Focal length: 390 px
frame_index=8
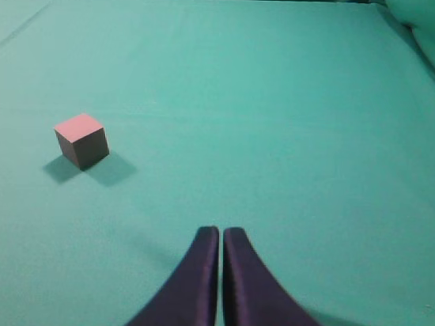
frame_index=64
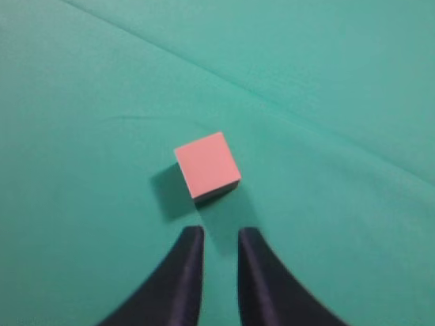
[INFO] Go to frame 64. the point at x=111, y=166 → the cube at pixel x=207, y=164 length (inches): 2.8
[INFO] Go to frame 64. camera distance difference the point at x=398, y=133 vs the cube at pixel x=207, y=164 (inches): 1.4
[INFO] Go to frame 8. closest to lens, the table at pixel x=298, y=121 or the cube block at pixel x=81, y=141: cube block
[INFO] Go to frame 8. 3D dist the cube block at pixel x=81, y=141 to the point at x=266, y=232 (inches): 6.6
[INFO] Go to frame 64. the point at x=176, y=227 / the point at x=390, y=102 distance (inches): 6.7
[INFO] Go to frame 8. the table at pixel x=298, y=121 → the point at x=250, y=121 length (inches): 1.9
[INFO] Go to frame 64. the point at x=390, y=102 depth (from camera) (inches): 10.6
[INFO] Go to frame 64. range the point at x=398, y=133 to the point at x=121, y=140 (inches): 7.4
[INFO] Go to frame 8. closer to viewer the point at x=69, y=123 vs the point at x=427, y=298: point at x=427, y=298
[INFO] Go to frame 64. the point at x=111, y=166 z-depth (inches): 10.2
